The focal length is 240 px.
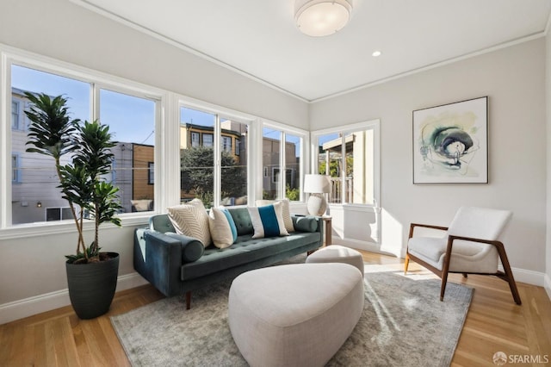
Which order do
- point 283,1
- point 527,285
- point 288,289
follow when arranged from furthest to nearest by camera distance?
point 527,285
point 283,1
point 288,289

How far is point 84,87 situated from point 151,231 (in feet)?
5.19

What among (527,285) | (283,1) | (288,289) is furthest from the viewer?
(527,285)

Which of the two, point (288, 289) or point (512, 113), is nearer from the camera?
point (288, 289)

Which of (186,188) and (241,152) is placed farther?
(241,152)

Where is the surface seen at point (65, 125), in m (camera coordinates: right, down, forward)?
(-1.72, -0.47, 1.99)

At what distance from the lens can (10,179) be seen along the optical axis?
79.4 inches

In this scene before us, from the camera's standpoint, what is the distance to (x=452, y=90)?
10.7 feet

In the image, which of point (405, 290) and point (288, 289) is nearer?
point (288, 289)

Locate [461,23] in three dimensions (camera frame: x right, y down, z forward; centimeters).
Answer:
(193, -166, 254)

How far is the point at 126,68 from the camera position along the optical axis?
102 inches

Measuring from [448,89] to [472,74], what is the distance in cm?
28

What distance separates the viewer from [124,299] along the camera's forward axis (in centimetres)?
236

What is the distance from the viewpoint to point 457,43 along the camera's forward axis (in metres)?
2.90

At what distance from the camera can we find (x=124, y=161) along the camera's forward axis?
268cm

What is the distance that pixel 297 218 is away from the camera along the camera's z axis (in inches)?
141

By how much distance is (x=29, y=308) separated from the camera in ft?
6.70

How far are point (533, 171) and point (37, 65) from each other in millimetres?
5092

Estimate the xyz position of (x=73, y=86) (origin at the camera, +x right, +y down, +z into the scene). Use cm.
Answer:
(-196, -94, 236)

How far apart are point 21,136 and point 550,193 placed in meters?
5.05

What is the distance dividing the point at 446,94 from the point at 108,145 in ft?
13.3

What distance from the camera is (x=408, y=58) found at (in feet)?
10.6

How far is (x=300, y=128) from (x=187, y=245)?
3.33 meters
